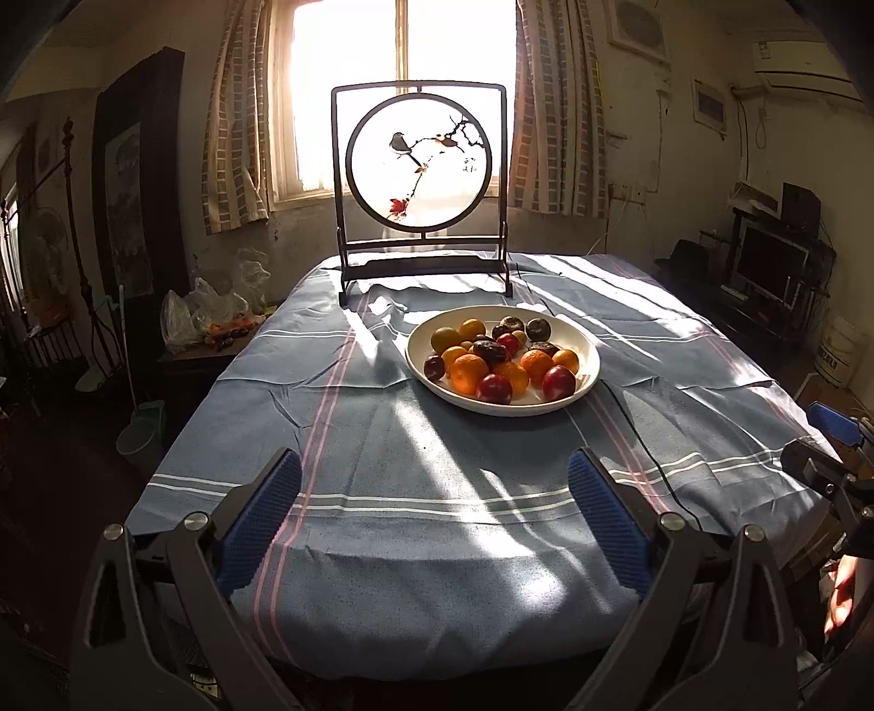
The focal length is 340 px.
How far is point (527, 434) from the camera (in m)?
0.340
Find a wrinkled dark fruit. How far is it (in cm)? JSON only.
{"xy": [538, 329], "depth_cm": 48.3}
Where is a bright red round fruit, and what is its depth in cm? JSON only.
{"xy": [496, 391], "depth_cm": 34.3}
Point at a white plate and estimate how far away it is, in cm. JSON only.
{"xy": [572, 337], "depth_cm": 46.9}
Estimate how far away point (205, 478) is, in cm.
27.2
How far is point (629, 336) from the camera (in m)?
0.526
